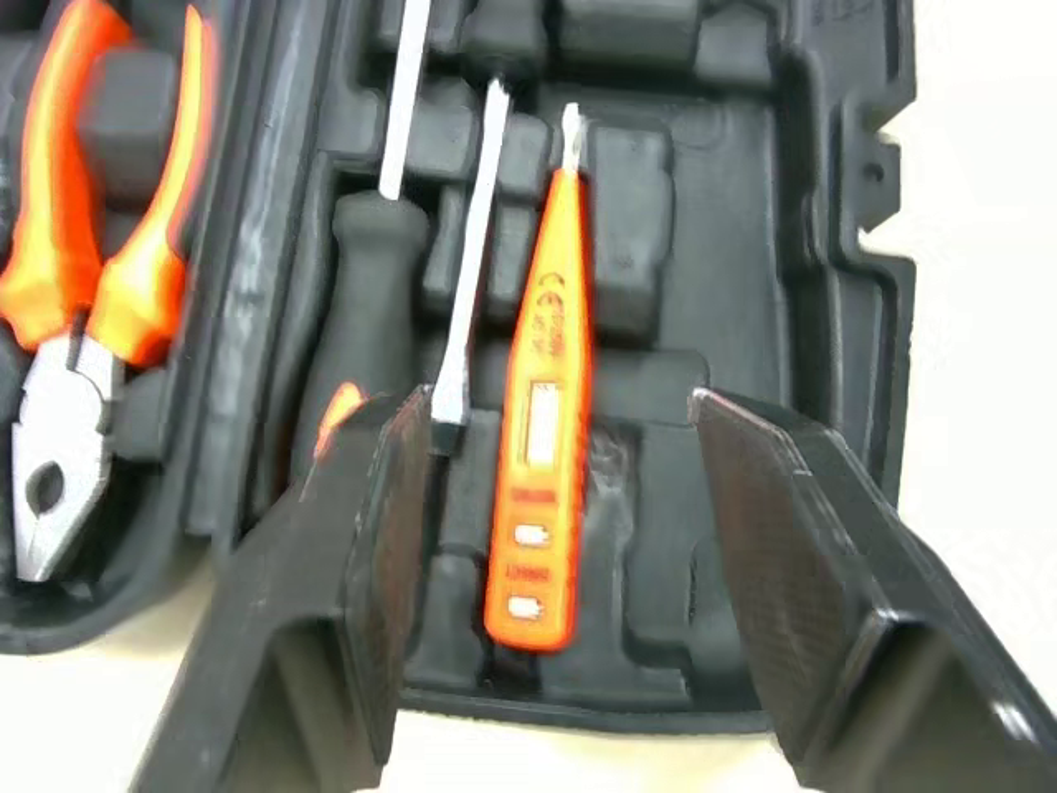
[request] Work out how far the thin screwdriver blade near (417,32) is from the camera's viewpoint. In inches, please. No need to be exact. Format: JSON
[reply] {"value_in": 6}
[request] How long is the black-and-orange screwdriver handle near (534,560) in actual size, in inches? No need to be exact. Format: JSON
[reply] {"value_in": 4}
